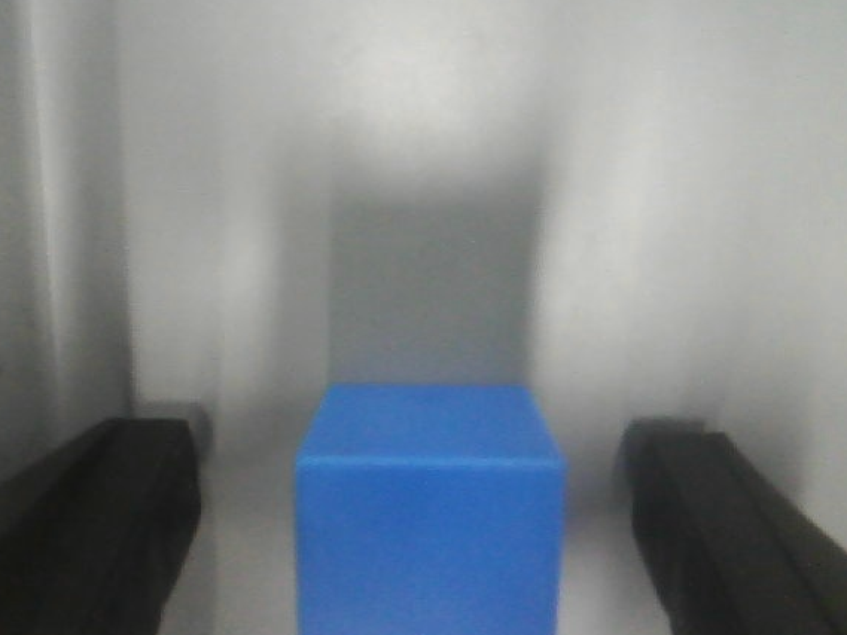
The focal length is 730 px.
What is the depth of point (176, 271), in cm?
12.0
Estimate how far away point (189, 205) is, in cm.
11.8
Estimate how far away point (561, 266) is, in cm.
11.9
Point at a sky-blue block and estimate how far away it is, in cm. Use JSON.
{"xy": [430, 485], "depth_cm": 9.0}
